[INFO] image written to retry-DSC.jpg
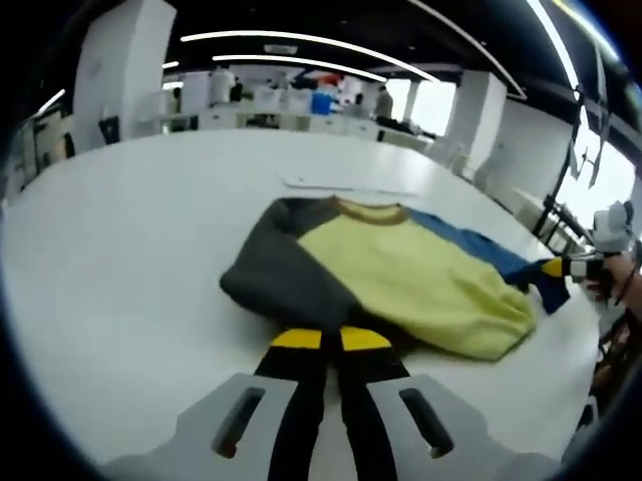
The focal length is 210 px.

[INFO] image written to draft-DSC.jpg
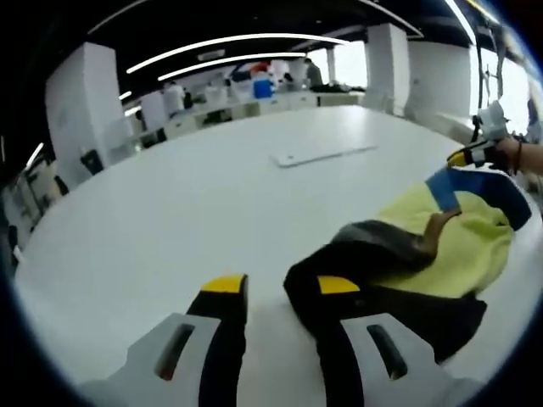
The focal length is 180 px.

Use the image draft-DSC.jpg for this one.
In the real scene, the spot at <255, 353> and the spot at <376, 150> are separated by 423mm, point to point.
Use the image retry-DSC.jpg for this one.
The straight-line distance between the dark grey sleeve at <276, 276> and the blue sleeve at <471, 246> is 329mm.
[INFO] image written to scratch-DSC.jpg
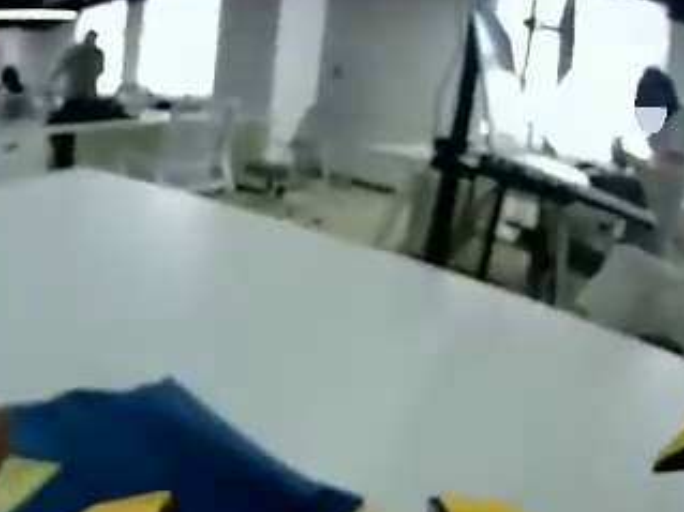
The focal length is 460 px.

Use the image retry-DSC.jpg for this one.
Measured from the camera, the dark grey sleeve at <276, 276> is 122mm away.
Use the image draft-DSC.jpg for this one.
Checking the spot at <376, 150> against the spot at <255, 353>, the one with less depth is the spot at <255, 353>.
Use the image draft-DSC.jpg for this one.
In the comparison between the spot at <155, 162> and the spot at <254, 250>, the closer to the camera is the spot at <254, 250>.
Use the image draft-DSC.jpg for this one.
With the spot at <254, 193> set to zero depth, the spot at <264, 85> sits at 1743mm.
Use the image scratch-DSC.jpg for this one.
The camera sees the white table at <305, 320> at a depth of 381mm.
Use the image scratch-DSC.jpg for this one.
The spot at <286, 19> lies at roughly 3914mm from the camera.
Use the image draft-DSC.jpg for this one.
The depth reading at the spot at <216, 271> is 160mm.
